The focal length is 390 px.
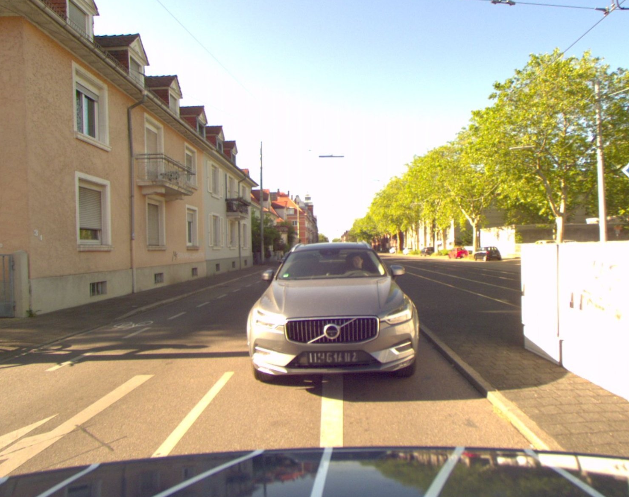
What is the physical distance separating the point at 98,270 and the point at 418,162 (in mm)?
50937

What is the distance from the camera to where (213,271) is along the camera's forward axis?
77.1ft

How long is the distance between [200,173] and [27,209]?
41.7 feet

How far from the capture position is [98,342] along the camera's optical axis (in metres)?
7.78

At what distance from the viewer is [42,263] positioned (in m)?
10.0

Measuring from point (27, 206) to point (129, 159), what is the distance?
16.8 feet

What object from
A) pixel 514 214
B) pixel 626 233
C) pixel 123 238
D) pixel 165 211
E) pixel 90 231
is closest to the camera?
pixel 90 231

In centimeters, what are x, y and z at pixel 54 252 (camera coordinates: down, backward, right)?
(11, -1045, -679)

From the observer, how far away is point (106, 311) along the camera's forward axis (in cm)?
1100

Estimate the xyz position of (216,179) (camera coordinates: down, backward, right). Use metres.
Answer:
(-4.38, -25.35, -6.26)

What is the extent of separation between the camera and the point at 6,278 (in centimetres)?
954

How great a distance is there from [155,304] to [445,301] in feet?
28.7

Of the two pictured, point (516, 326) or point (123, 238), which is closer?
point (516, 326)

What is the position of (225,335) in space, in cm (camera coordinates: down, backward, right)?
(177, -794, -179)

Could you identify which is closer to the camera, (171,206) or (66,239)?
(66,239)

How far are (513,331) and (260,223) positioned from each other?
110 feet

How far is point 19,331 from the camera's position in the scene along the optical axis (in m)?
8.56

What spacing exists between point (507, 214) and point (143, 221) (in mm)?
61816

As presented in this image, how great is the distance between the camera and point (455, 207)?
1961 inches

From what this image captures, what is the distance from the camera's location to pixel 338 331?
3747 millimetres

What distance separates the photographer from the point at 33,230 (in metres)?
9.72

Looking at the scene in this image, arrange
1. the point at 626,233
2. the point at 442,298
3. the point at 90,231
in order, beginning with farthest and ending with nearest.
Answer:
the point at 626,233
the point at 90,231
the point at 442,298

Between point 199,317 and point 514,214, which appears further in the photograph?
point 514,214
